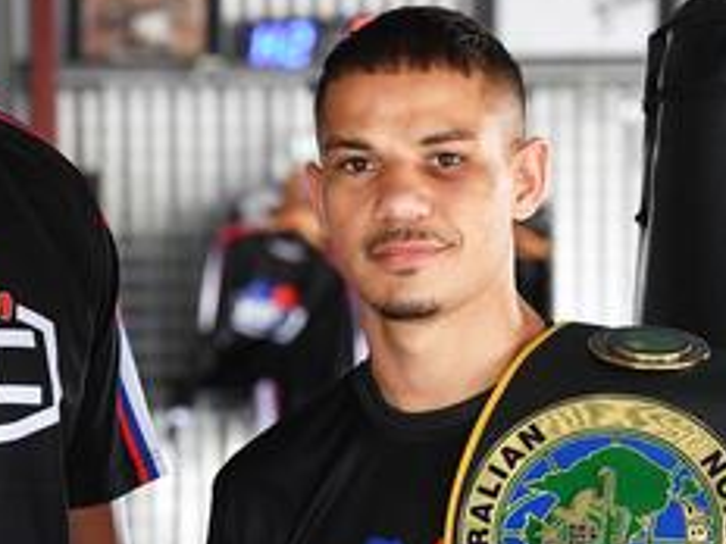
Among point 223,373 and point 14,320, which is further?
point 223,373

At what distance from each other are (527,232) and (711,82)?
6.79 meters

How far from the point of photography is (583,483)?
193cm

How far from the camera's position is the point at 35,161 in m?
2.33

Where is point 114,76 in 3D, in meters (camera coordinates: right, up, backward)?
(-1.03, 0.81, -9.63)

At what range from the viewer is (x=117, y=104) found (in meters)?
9.78

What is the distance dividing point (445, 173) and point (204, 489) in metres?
8.03

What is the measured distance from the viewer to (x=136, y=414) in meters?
2.42

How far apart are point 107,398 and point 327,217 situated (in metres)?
0.45

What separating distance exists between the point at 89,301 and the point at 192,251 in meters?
7.60

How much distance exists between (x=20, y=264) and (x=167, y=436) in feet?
24.9

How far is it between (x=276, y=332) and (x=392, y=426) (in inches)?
279

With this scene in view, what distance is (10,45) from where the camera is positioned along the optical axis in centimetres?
928

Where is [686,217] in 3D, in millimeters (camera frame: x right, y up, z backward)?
(343, 58, -2529)

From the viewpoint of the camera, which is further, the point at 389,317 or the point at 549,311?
the point at 549,311

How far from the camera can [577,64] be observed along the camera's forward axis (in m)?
9.84

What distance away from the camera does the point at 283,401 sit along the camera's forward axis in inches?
362

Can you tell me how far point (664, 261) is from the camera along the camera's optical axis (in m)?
2.56

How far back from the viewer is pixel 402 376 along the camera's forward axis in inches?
78.7

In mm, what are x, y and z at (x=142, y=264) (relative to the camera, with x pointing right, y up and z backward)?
(-936, 34, -9879)

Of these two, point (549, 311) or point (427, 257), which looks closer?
point (427, 257)
